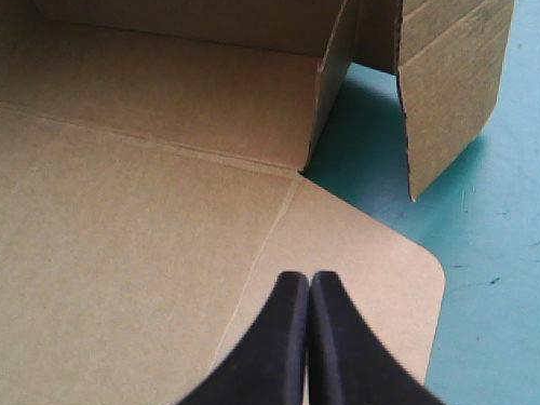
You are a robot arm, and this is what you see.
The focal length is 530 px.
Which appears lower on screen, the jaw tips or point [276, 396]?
point [276, 396]
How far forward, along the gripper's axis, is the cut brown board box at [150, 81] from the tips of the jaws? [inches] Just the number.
11.2
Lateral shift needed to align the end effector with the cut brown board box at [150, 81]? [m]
0.113 to the left
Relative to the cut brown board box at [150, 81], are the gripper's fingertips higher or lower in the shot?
lower
